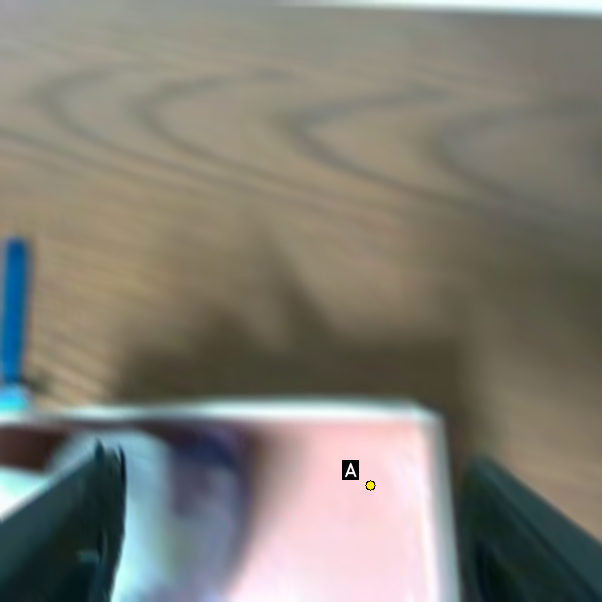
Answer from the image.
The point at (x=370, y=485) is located 18.3 centimeters from the end effector's fingertips.
